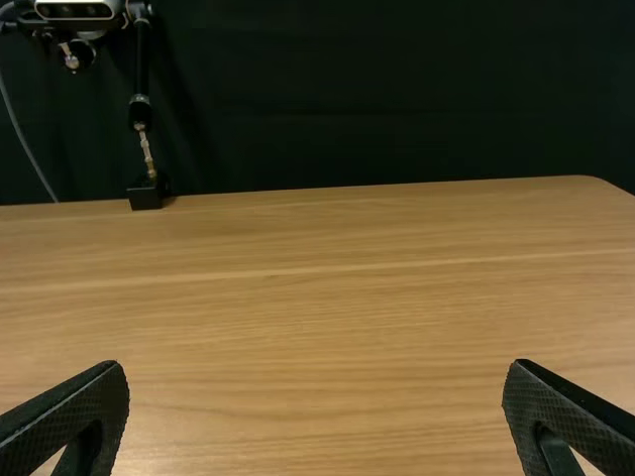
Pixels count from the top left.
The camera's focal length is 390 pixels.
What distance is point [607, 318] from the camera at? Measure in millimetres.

approximately 346 mm

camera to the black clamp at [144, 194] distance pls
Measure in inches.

approximately 22.5 in

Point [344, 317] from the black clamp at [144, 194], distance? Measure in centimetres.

approximately 37.7 cm

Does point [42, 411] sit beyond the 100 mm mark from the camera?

no

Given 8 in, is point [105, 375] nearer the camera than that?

yes

